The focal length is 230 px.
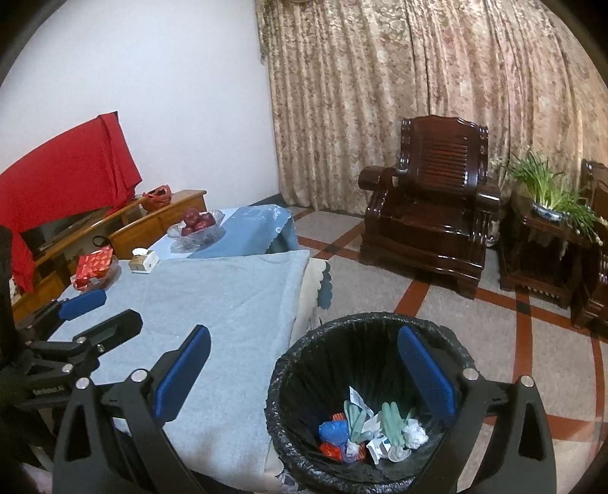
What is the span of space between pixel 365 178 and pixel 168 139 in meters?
1.665

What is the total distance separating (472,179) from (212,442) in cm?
186.8

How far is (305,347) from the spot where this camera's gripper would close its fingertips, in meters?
0.287

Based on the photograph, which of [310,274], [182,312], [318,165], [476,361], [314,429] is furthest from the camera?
[318,165]

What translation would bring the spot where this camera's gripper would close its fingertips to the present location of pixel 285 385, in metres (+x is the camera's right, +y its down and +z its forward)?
(-0.031, 0.166, 0.207)

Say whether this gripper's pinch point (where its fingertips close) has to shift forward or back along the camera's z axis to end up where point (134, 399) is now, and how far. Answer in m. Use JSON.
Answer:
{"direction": "back", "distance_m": 0.075}

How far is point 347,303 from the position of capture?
4.062 feet

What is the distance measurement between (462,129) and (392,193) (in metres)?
0.806

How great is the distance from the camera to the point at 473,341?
2.751 ft

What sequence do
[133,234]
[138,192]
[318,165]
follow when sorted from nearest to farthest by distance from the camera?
[133,234], [138,192], [318,165]

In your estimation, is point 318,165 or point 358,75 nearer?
point 358,75

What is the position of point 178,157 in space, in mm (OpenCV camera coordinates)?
(-1118, -905, 1724)

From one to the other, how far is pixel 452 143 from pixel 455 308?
117.8 centimetres

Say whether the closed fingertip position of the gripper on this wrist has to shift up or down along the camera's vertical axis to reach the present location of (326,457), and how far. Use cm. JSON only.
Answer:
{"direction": "down", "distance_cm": 26.4}

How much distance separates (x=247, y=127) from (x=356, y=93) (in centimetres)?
119.8

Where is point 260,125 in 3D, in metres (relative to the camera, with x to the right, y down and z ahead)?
(-0.496, -1.524, 2.335)

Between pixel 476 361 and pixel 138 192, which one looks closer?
pixel 476 361

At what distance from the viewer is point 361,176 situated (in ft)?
4.268

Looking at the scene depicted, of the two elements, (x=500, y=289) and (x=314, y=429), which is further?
(x=500, y=289)

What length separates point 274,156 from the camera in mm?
2631

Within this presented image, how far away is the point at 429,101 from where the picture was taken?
51.99 inches

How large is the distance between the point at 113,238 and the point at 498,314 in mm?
2360

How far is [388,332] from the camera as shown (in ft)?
1.372

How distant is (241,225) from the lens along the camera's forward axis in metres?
1.050

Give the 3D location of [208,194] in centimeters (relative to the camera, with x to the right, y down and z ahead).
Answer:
(-93.6, -62.8, 208.9)

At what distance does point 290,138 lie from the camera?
2.413 m

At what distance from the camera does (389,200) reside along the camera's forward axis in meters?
1.363
